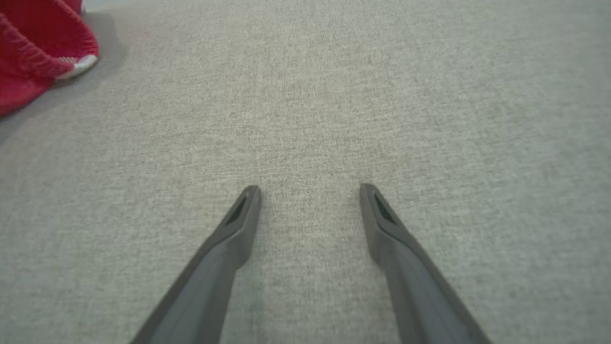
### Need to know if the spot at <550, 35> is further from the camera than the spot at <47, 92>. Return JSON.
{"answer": false}

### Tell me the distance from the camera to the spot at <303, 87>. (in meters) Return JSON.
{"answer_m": 0.132}

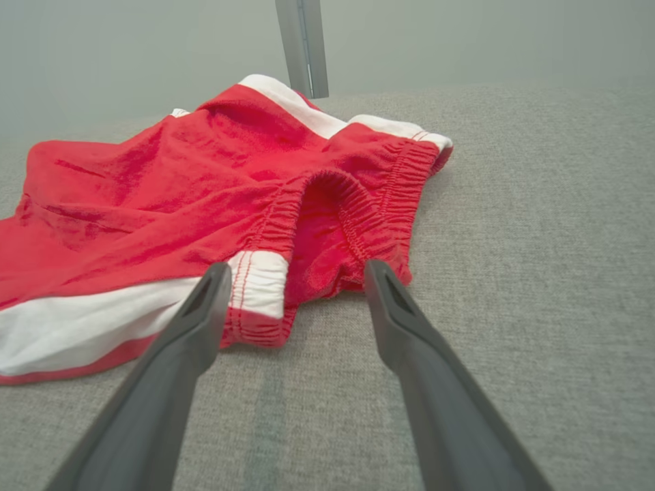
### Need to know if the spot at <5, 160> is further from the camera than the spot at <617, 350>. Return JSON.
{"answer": true}

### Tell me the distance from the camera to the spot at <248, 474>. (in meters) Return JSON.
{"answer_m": 0.112}

